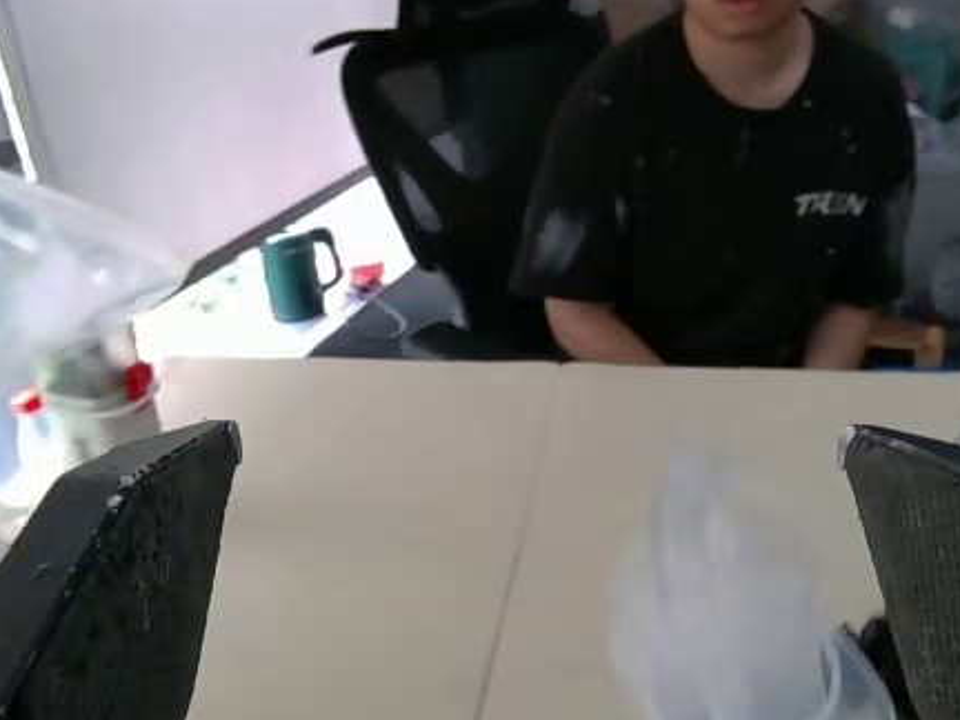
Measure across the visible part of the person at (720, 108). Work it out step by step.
True span ≈ 36.6 cm
Opposite edges: (560, 105), (904, 112)
Apparent span = √((904 - 560)² + (112 - 105)²) = 344 px
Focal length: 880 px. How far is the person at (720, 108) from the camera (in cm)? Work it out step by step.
Distance = focal length · true span / apparent span = 880 · 36.6 / 344 = 93.6 cm
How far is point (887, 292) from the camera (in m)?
0.99
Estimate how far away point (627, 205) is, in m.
0.95
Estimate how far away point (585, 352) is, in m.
0.98
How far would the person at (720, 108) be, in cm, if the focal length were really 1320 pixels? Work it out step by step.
Distance = focal length · true span / apparent span = 1320 · 36.6 / 344 = 140.4 cm
